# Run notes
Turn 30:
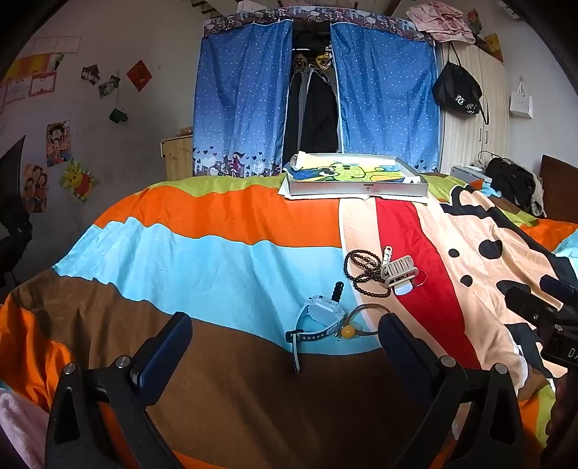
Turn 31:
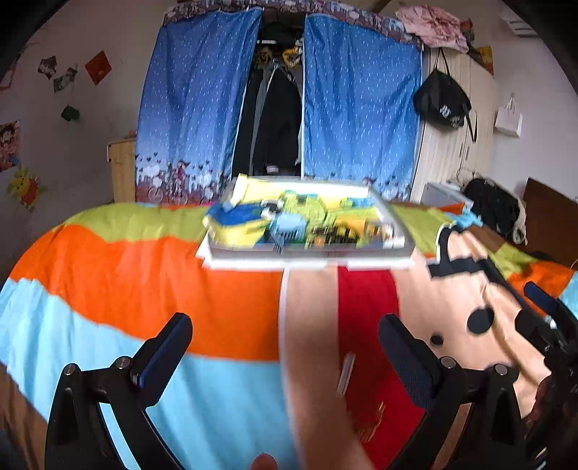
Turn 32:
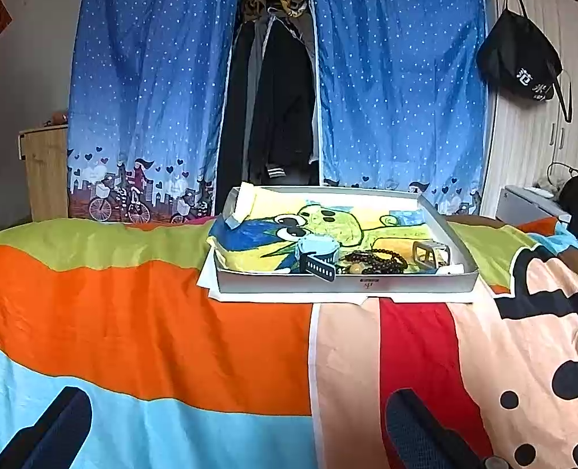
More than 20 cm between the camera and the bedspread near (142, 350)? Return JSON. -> {"answer": true}
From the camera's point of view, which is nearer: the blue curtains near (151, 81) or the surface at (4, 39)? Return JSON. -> {"answer": "blue curtains near (151, 81)"}
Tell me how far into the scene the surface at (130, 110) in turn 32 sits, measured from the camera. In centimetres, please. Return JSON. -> {"answer_cm": 118.0}
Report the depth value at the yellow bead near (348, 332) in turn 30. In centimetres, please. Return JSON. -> {"answer_cm": 26.0}
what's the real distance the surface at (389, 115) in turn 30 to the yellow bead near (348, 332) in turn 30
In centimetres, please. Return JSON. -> {"answer_cm": 134.1}
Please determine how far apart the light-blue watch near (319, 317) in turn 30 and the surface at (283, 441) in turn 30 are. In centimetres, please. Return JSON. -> {"answer_cm": 16.8}
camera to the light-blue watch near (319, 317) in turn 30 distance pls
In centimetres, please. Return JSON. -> {"answer_cm": 28.2}
